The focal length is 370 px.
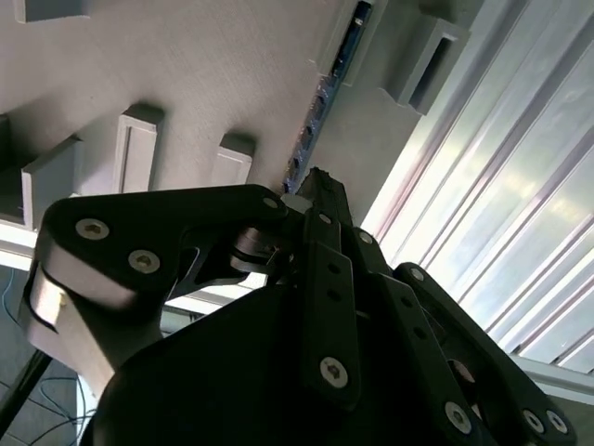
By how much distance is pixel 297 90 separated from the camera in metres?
0.176

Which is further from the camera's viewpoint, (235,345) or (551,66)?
(551,66)

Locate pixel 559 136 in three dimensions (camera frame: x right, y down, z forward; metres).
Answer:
(0.141, -0.045, 0.195)

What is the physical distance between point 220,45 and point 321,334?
0.467 ft

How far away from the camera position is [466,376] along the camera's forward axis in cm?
9.6

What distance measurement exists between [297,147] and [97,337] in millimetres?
135

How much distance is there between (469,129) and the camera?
194 millimetres

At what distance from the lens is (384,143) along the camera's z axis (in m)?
0.192

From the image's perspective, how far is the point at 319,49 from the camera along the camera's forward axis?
0.163 m

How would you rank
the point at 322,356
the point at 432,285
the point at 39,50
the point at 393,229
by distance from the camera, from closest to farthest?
1. the point at 322,356
2. the point at 432,285
3. the point at 39,50
4. the point at 393,229

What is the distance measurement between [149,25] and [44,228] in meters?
0.124

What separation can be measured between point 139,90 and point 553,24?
0.640ft

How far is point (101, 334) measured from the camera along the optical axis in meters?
0.071

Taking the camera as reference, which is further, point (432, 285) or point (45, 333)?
point (432, 285)

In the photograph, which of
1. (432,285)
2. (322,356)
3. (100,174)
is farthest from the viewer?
(100,174)

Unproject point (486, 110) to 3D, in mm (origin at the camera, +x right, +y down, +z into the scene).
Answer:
(98, -57, 188)

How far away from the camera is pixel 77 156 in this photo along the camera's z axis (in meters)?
0.193

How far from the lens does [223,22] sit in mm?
160

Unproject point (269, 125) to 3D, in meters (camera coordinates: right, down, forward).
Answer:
(-0.013, -0.047, 0.186)

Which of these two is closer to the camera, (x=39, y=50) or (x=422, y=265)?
(x=39, y=50)

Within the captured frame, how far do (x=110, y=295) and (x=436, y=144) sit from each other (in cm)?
17.8

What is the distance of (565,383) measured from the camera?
0.321 metres

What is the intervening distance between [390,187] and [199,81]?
0.117m
